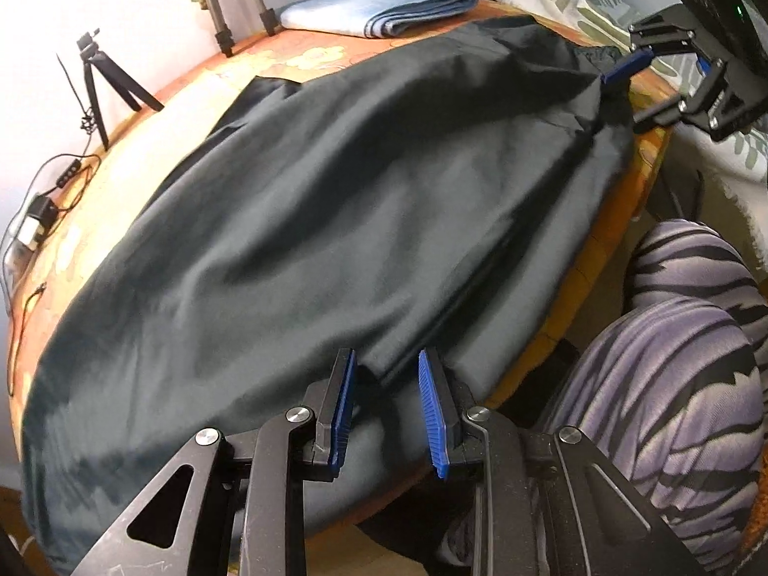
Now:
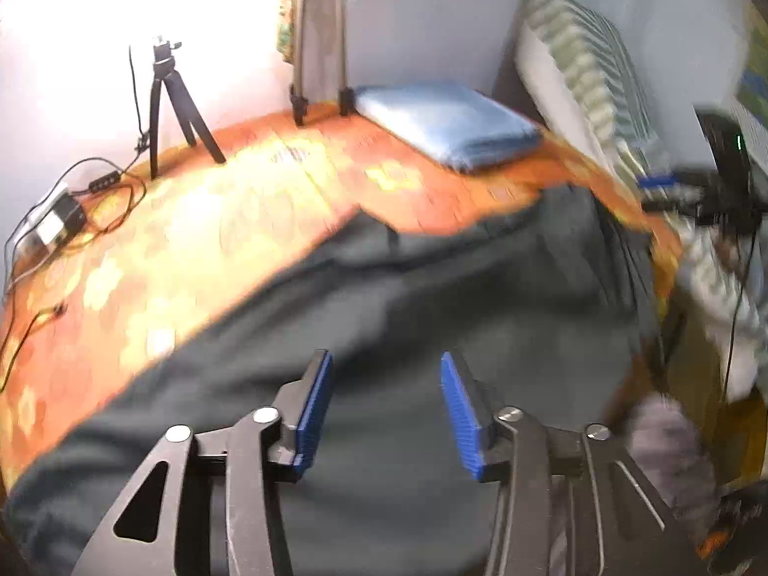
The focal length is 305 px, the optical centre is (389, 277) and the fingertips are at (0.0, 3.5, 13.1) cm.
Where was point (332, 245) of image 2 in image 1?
[233, 117]
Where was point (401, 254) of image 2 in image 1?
[297, 96]
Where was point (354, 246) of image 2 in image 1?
[253, 109]
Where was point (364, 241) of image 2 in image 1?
[263, 100]
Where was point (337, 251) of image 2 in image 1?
[238, 119]
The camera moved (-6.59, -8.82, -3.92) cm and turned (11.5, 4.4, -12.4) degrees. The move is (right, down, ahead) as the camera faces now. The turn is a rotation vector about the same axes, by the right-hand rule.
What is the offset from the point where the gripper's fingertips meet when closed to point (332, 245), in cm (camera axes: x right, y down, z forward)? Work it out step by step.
In image 1: (233, 117)
Lens distortion: too large to triangulate
Depth by eye ~ 25.4 cm
Right of the camera ~ -4.9 cm
Down from the camera ~ -2.7 cm
Offset = (right, down, depth) - fingertips = (-4.9, -2.7, 25.4) - (0.0, 3.5, 13.1) = (-4.9, -6.2, 12.3) cm
Between the fingers? no
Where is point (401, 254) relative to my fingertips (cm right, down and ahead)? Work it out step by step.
In image 1: (297, 96)
Lens distortion: too large to triangulate
Depth by eye ~ 24.8 cm
Right of the camera = (x - centre x) * depth / focal length = (401 - 389) * 24.8 / 305 = 1.0 cm
Down from the camera = (y - centre y) * depth / focal length = (254 - 277) * 24.8 / 305 = -1.9 cm
Offset = (right, down, depth) - fingertips = (1.0, -1.9, 24.8) - (0.0, 3.5, 13.1) = (1.0, -5.4, 11.7) cm
Between the fingers? no
